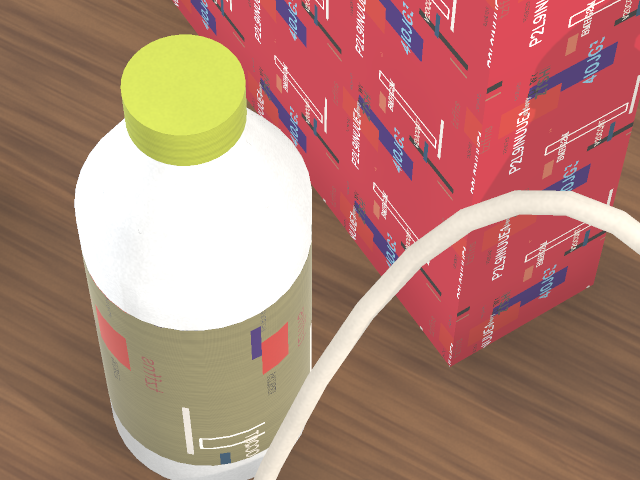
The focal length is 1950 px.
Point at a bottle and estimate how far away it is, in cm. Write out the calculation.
Position in the image: (197, 264)
Edge pixels: (83, 257), (311, 257)
Size in pixels = 311 − 83 = 228 px
Actual size ≈ 6.1 cm
Depth = focal length × actual size ÷ size in pixels = 1950 × 6.1 ÷ 228 = 52.2 cm
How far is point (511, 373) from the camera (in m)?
0.61
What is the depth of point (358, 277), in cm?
63.0
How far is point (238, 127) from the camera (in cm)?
47.1
